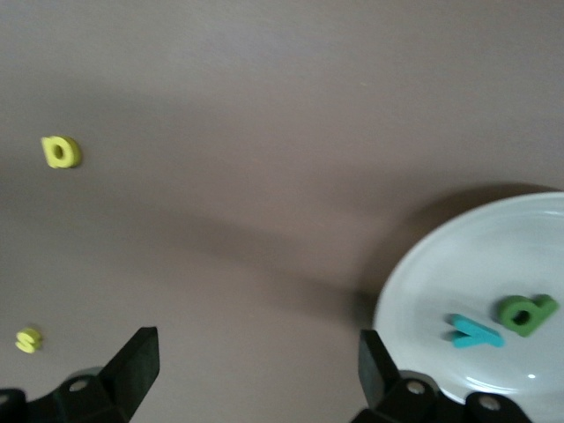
For the spot at (x=403, y=26) and the spot at (x=68, y=73), whose distance to the camera is larger?
a) the spot at (x=403, y=26) b) the spot at (x=68, y=73)
b
Is it the case that the spot at (x=466, y=291) lies farther from the camera than the spot at (x=133, y=243)?
a) No b) Yes
a
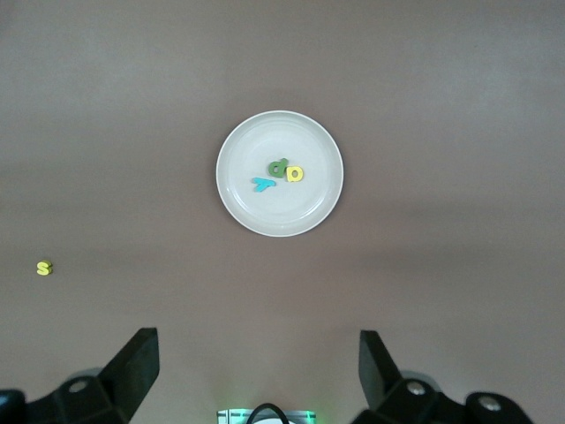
For the spot at (x=113, y=281) and the spot at (x=323, y=14), whose distance to the camera is larger?
a) the spot at (x=113, y=281) b) the spot at (x=323, y=14)
a
